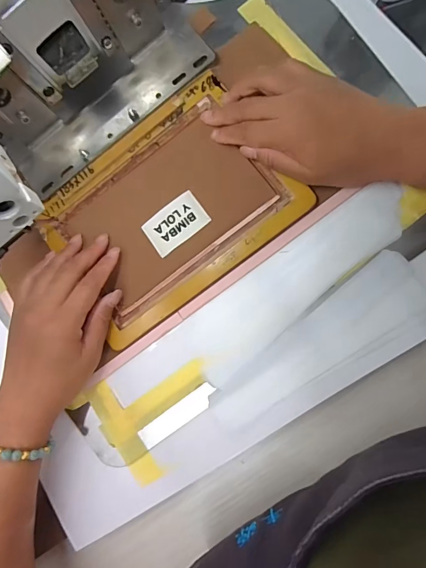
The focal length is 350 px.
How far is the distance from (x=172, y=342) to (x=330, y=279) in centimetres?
15.0

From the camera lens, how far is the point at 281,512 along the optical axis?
9.69 inches

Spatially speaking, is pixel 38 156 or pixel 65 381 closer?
pixel 65 381

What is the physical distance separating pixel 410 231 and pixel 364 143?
0.274 feet

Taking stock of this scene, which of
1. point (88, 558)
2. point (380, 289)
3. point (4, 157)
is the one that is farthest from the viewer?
point (88, 558)

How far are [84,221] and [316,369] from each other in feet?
0.856

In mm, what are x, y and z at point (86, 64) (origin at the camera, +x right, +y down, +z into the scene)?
(-120, -207, 334)

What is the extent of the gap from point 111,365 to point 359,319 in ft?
0.740

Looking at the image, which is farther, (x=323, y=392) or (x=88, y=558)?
(x=88, y=558)

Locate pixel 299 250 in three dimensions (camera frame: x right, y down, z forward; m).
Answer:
(0.076, -0.029, 0.309)

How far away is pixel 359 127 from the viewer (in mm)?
262

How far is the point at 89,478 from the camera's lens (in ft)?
1.087

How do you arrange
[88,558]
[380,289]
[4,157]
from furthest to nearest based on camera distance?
1. [88,558]
2. [380,289]
3. [4,157]

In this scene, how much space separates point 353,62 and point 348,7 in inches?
2.09

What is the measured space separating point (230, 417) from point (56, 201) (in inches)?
10.54

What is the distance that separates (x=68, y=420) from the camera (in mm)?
336

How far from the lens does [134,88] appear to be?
36.7cm

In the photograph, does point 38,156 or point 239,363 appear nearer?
point 239,363

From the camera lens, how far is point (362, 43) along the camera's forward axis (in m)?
0.318

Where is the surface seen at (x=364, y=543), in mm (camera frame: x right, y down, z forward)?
(83, 143, 194)

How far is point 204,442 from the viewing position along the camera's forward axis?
12.25 inches

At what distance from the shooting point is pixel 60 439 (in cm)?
33.4

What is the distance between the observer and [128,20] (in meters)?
0.312
